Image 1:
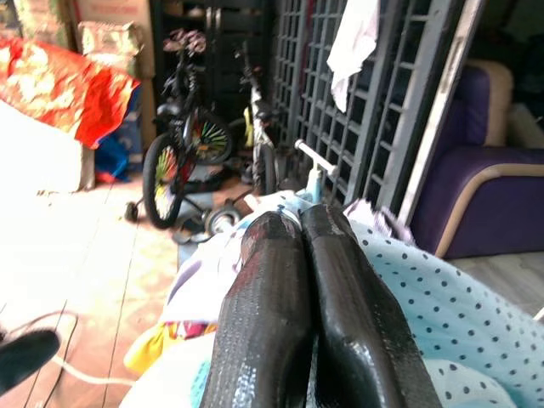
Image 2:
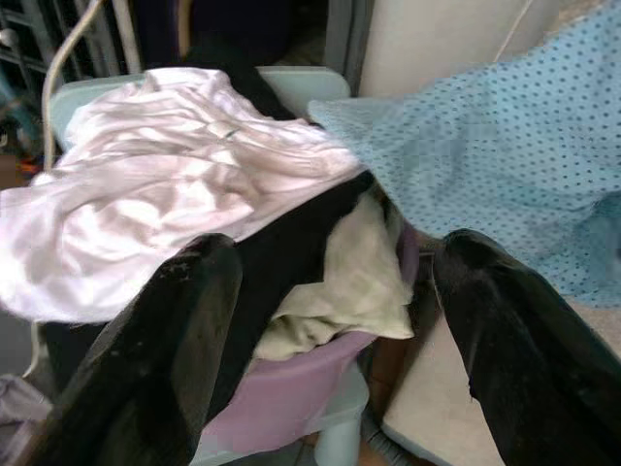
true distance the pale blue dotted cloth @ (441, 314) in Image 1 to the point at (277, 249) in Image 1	8.1 cm.
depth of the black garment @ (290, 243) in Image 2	24.8 cm.
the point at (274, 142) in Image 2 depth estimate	35.9 cm.
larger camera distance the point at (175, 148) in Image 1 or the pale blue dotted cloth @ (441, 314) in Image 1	The point at (175, 148) in Image 1.
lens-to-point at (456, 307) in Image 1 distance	11.9 cm.
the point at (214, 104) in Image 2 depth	41.6 cm.
